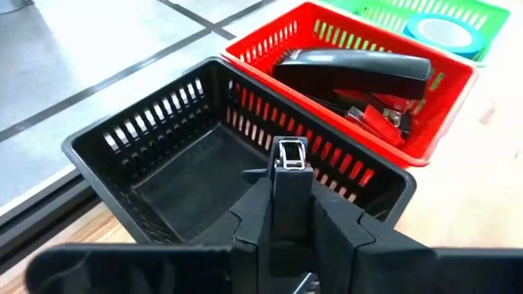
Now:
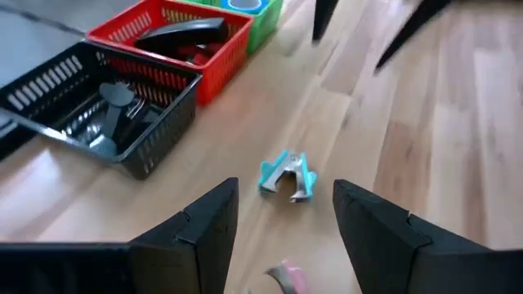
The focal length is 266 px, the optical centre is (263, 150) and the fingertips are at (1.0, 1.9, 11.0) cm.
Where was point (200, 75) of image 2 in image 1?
[414, 182]
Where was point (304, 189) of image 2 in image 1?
out of view
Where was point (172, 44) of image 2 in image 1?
[330, 83]
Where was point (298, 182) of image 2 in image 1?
out of view
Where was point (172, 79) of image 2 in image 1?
[334, 156]
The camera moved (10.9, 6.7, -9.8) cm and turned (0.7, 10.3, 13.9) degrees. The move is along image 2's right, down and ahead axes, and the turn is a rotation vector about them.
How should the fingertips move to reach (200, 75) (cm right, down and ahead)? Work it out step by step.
In image 1: (414, 182)
Lens distortion: small
With the camera's turn undone = (414, 182) rotated by (-0.7, -10.3, -13.9) degrees = (360, 154)
Shift in x = 360 − 200 = 160 px
Pixels from centre = 360 − 263 = 97 px
Depth = (focal length × move right − pixels from centre × move ahead) / shift = (266 × 10.9 − 97 × (-9.8)) / 160 = (2899.4 − (-950.6)) / 160 = 3850 / 160 = 24.1 cm
Right of the camera = (x − centre x) × depth / focal length = (200 − 263) × 24.1 / 266 = -5.7 cm
Down from the camera = (y − centre y) × depth / focal length = (75 − 150) × 24.1 / 266 = -6.8 cm
From the fingertips = (right, down, depth) − fingertips = (-5.7, -6.8, 24.1) − (1.0, 1.9, 11.0) = (-6.7, -8.7, 13.1) cm
Between the fingers? no
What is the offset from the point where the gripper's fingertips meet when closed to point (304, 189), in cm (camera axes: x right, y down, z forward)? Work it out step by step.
In image 1: out of view, so can't triangulate
Depth ≈ 21.2 cm
Right of the camera = (x − centre x) × depth / focal length = (304 − 263) × 21.2 / 266 = 3.3 cm
Down from the camera = (y − centre y) × depth / focal length = (189 − 150) × 21.2 / 266 = 3.1 cm
From the fingertips = (right, down, depth) − fingertips = (3.3, 3.1, 21.2) − (1.0, 1.9, 11.0) = (2.3, 1.2, 10.2) cm
Between the fingers? no
